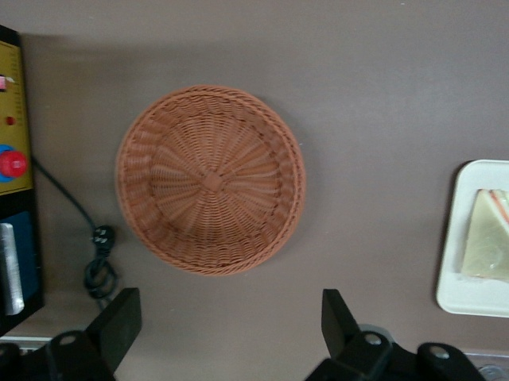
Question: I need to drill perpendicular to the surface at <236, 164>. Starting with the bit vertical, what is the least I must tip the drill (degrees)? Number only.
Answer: 3

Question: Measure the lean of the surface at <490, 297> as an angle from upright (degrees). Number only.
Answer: 90

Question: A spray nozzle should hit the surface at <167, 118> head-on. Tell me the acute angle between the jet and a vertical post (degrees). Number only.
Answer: 58

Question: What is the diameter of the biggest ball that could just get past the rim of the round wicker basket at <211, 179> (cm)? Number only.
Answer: 27.3

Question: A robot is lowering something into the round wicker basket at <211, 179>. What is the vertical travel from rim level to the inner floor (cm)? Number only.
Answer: 4.3

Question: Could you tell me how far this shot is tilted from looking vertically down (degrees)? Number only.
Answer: 11

